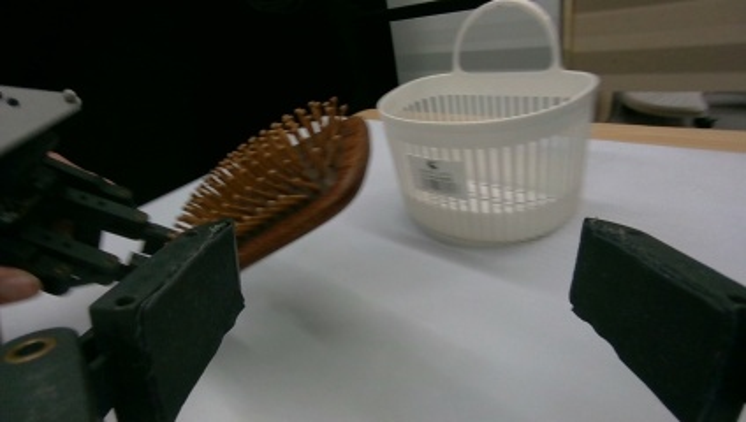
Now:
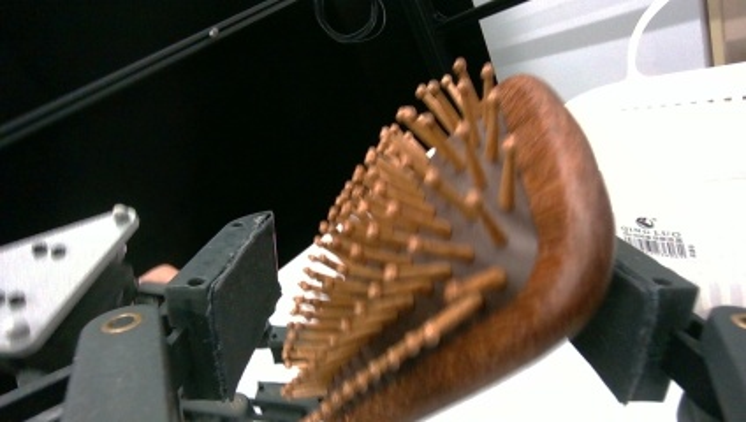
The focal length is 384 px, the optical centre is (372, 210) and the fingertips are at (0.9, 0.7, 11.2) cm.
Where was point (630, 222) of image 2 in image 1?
[424, 165]
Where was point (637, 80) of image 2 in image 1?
[458, 74]
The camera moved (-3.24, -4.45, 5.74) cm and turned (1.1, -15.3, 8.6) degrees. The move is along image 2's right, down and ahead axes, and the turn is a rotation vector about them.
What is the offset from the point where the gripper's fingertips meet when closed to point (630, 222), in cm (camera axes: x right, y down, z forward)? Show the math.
In image 1: (424, 165)
Lens distortion: small
Corrected for the turn = (424, 165) rotated by (-1.1, 15.3, -8.6) degrees = (527, 154)
Parallax in x = 527 - 630 = -103 px
Pixels from centre = 527 - 372 = 155 px
Depth = (focal length * move right - pixels from centre * move ahead) / parallax = (384 * (-3.24) - 155 * 5.74) / (-103) = (-1244.16 - 889.7) / (-103) = -2133.86 / (-103) = 20.7 cm
Right of the camera ~ 14.1 cm
Down from the camera ~ 0.6 cm
From the fingertips = (right, down, depth) - fingertips = (14.1, 0.6, 20.7) - (0.9, 0.7, 11.2) = (13.2, -0.1, 9.5) cm
Between the fingers? no
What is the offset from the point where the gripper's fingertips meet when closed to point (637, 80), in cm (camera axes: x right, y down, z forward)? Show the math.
In image 1: (458, 74)
Lens distortion: small
Corrected for the turn = (458, 74) rotated by (-1.1, 15.3, -8.6) degrees = (550, 49)
Parallax in x = 550 - 637 = -87 px
Pixels from centre = 550 - 372 = 178 px
Depth = (focal length * move right - pixels from centre * move ahead) / parallax = (384 * (-3.24) - 178 * 5.74) / (-87) = (-1244.16 - 1021.72) / (-87) = -2265.88 / (-87) = 26.0 cm
Right of the camera ~ 18.2 cm
Down from the camera ~ -9.0 cm
From the fingertips = (right, down, depth) - fingertips = (18.2, -9.0, 26.0) - (0.9, 0.7, 11.2) = (17.3, -9.7, 14.8) cm
Between the fingers? no
